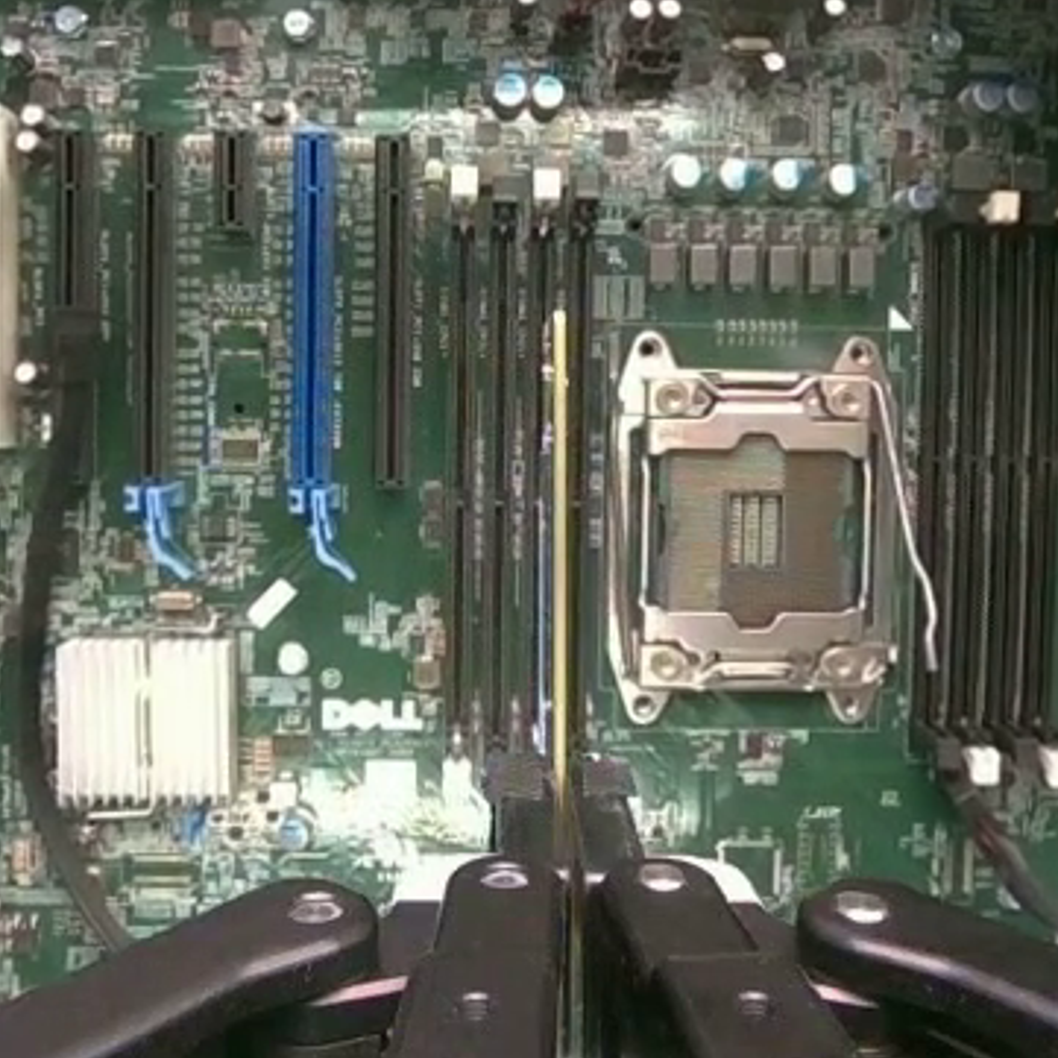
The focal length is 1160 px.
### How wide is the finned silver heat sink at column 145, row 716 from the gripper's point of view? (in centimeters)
I'd put it at 4.6cm.

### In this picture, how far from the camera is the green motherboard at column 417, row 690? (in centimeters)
Somewhere near 30.6cm.

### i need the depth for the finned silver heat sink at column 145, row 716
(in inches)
I'd estimate 11.7in.

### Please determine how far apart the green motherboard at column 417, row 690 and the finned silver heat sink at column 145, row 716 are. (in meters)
Roughly 0.070m in a straight line.

